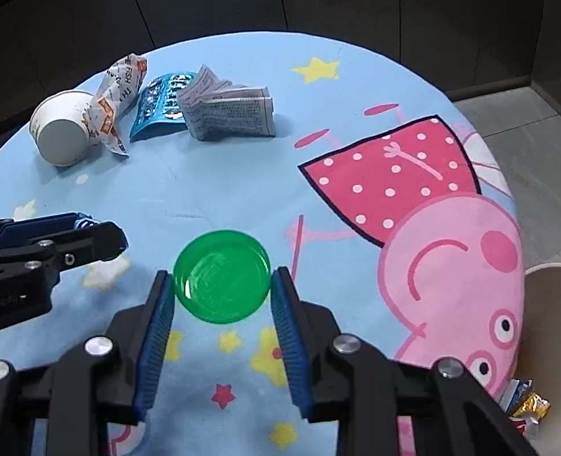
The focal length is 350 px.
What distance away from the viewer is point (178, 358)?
0.181m

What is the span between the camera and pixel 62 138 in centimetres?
27.6

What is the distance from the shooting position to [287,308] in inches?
3.96

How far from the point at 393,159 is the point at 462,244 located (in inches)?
3.18

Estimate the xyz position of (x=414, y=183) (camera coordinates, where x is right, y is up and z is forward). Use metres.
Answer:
(0.092, 0.028, 0.226)

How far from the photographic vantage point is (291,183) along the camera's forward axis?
0.800 ft

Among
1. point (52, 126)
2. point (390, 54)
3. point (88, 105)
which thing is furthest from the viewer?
point (390, 54)

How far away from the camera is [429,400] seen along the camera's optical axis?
2.73 inches

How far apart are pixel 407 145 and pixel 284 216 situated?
109 mm

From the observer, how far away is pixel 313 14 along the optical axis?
773 millimetres

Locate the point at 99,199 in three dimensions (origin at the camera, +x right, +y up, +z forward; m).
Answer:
(-0.150, 0.021, 0.264)

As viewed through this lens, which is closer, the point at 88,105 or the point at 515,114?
the point at 88,105

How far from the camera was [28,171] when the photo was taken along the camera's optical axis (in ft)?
1.012

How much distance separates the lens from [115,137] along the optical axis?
29.2 centimetres

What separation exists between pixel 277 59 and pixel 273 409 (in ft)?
1.082

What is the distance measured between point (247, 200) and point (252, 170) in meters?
0.029

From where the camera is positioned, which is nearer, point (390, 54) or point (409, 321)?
point (409, 321)

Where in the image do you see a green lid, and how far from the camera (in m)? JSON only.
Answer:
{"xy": [223, 274], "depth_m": 0.129}
